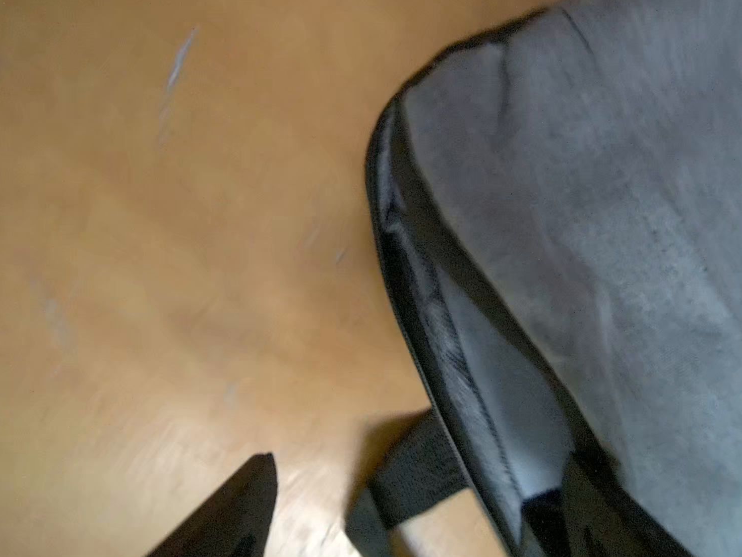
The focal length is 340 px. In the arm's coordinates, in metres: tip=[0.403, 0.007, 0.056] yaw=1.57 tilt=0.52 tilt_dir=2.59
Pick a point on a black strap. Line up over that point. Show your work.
Black strap: at (402, 494)
Going straight down, the gripper lands at: (371, 403)
Gap right in the picture ≈ 0.011 m
Gap up in the picture ≈ -0.033 m
Picture right, in the arm's axes = (cos(yaw), sin(yaw)) = (cos(1.57), sin(1.57)) = (0.001, 1.000)
Picture up, in the arm's axes = (-sin(yaw), cos(yaw)) = (-1.000, 0.001)
Move = gap right × picture right + gap up × picture up = 0.011 × (0.001, 1.000) + (-0.033) × (-1.000, 0.001) = (0.033, 0.011) m
Target = tip + move = (0.403, 0.007) + (0.033, 0.011) = (0.436, 0.018) m
Length of the move = √(0.033² + 0.011²) = 0.035 m
Lined up before moving (within 0.02 m)? 0.035 ≥ 0.02, so no
